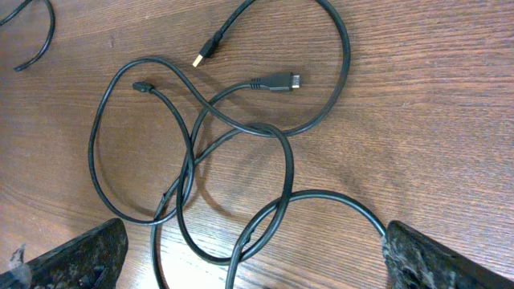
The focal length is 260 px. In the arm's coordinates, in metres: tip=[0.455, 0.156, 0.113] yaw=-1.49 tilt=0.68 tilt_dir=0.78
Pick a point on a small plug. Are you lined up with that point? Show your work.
Small plug: pixel (279, 83)
Where the gripper would land if it went straight down: (322, 202)
Gap right in the picture ~ -0.035 m
Gap up in the picture ~ 0.093 m
Picture right, in the arm's axes = (cos(yaw), sin(yaw)) = (cos(-1.49), sin(-1.49)) = (0.081, -0.997)
Picture up, in the arm's axes = (-sin(yaw), cos(yaw)) = (0.997, 0.081)
Move = gap right * picture right + gap up * picture up = -0.035 * (0.081, -0.997) + 0.093 * (0.997, 0.081) = (0.090, 0.042) m
Goal = tip + move = (0.455, 0.156) + (0.090, 0.042) = (0.545, 0.198) m
Distance to move = sqrt(0.090**2 + 0.042**2) = 0.099 m
Lined up (within 0.02 m)? 0.099 >= 0.02, so no
